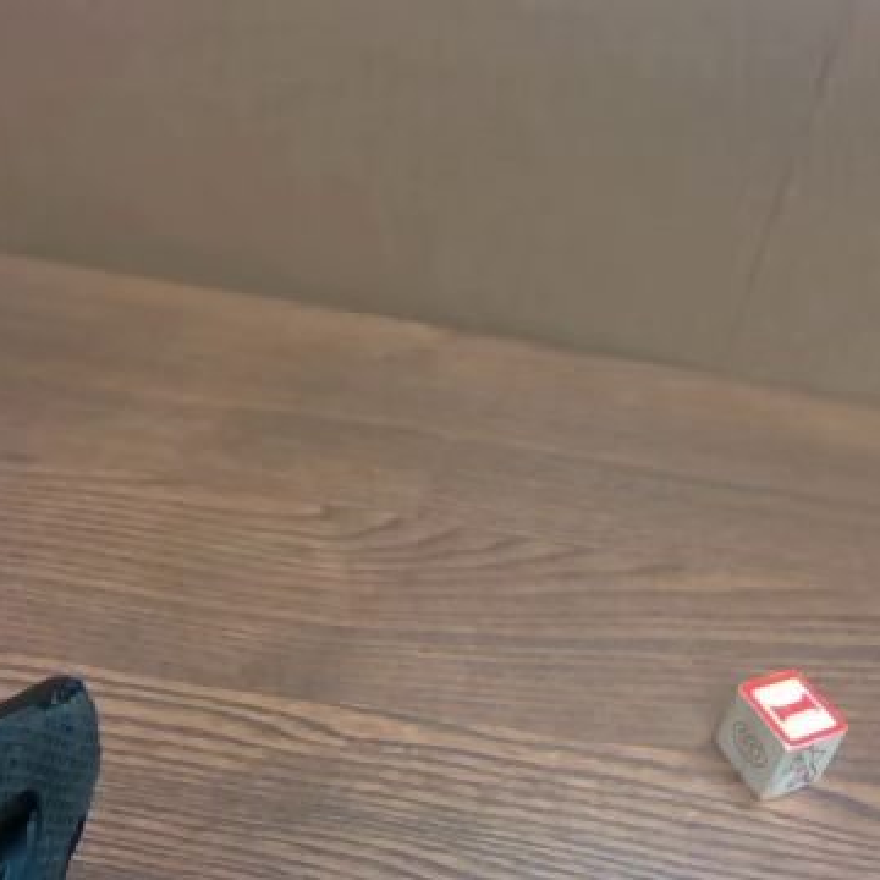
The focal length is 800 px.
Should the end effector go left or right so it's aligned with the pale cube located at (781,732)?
right
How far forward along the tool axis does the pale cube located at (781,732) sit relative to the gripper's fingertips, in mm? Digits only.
135
